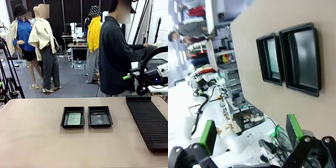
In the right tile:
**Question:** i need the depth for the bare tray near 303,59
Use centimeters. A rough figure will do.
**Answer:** About 35 cm.

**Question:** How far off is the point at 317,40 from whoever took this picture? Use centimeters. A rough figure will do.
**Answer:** About 28 cm.

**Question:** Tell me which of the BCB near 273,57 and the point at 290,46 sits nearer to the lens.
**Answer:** The point at 290,46.

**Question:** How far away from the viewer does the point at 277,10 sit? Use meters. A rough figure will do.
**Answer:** About 0.38 m.

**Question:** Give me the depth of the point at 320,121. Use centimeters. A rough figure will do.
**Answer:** About 34 cm.

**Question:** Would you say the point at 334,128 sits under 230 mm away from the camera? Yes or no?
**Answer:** No.

